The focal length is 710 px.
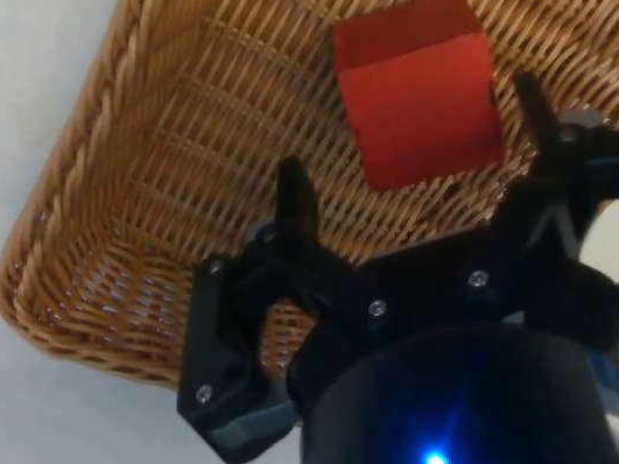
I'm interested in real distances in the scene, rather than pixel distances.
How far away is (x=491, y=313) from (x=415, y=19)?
0.488ft

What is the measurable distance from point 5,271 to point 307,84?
0.450 ft

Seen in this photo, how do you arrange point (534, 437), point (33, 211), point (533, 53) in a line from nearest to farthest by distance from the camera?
point (534, 437) < point (33, 211) < point (533, 53)

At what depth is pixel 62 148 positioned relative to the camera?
0.245m

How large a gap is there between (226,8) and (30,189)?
129mm

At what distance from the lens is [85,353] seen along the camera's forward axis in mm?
299

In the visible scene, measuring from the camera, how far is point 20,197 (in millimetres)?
331

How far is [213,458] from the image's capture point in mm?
447

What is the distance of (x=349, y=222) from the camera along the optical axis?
32.3 cm

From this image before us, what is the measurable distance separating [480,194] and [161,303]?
0.151m

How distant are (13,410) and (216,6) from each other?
0.899 ft

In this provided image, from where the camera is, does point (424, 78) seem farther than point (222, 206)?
No

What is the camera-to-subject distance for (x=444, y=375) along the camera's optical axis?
11.5cm

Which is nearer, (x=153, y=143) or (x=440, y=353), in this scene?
(x=440, y=353)

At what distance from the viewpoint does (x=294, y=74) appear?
11.27 inches

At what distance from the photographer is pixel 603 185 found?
0.172 metres

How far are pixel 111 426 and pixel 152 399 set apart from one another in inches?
1.37

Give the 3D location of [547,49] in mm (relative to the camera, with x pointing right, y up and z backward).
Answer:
(93, 72, -279)

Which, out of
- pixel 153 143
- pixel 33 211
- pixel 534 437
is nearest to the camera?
pixel 534 437

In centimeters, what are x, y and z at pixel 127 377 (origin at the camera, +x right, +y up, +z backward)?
(-7.8, -6.2, -30.8)

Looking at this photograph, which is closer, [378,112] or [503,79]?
[378,112]

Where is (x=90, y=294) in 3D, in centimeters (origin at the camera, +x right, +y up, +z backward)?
(-9.5, -2.7, -31.0)

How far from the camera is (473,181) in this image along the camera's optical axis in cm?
30.7
